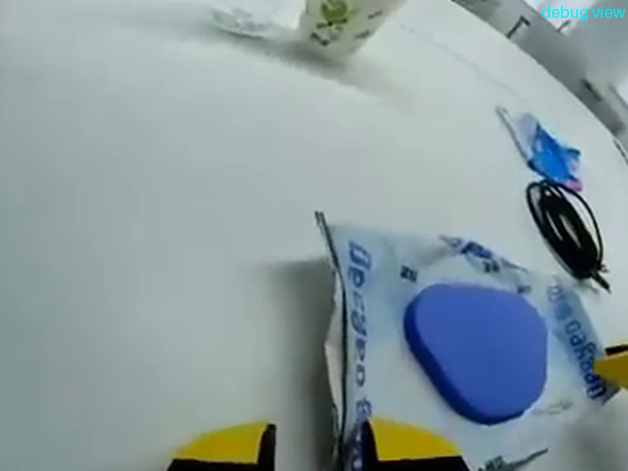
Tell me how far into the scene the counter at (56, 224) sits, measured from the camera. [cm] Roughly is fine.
13
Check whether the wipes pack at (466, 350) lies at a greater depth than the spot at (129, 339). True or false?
True.
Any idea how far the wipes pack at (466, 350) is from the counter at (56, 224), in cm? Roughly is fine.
19
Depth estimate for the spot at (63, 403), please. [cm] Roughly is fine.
10
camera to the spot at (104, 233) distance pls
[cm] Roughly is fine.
14
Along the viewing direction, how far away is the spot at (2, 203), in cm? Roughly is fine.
12
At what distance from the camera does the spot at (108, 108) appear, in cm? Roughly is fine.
17
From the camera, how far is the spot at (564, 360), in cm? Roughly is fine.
19
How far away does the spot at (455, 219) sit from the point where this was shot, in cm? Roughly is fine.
24
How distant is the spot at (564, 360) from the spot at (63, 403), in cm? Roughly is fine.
26
